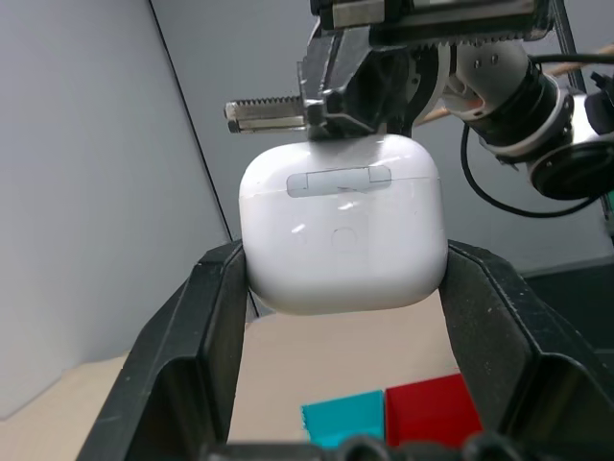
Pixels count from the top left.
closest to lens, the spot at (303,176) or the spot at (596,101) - The spot at (303,176).
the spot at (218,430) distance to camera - 69 mm.
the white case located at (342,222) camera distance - 89 mm.
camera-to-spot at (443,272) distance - 93 mm.
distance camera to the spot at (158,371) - 59 mm.
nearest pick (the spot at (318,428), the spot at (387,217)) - The spot at (387,217).
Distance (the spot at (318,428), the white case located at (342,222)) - 300 mm.
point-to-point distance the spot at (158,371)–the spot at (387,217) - 57 mm.
